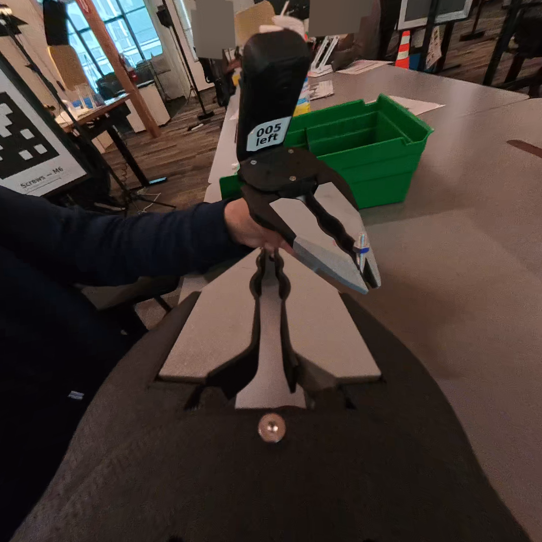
[request] Camera distance of the green bin at (366, 164)? (in metres) Leave out the unit.
[reply] 0.306
[request] i need the depth for the spot at pixel (170, 178)
(in metres) Leave out the unit.
[reply] 2.899
[request] I'm trying to tell which is farther from the camera, the nut at (360, 249) or the spot at pixel (54, 357).
[reply] spot at pixel (54, 357)
[request] From the camera's point of view, is the spot at pixel (186, 332) or the spot at pixel (299, 91) farther away?
[reply] spot at pixel (299, 91)
